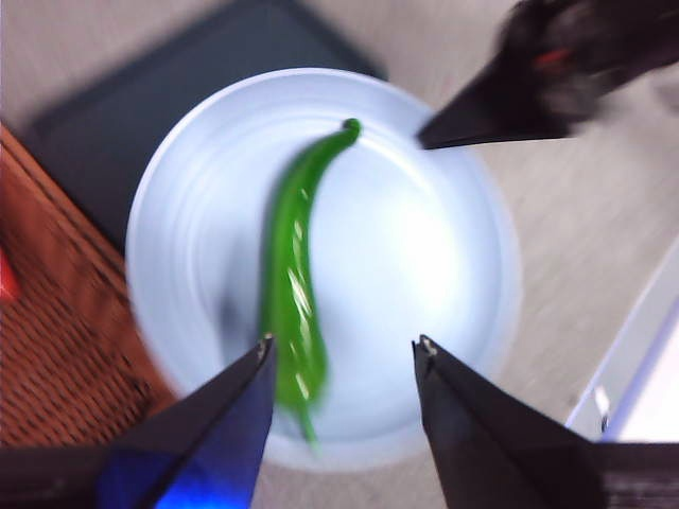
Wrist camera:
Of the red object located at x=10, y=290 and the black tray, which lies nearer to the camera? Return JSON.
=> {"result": "red object"}
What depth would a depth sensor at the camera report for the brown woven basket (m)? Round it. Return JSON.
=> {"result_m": 0.30}
